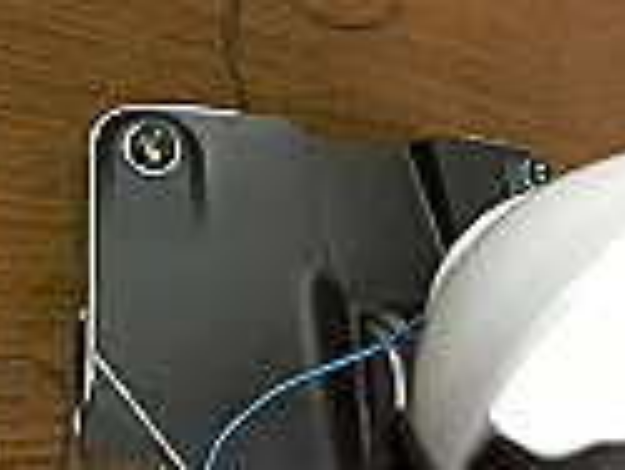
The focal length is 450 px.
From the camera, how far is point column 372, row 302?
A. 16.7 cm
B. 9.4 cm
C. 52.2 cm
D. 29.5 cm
C
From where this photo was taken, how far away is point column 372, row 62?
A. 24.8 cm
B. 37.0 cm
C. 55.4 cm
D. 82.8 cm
D
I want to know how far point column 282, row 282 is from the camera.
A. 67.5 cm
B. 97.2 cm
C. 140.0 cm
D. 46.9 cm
D
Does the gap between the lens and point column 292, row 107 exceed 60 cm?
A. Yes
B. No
A
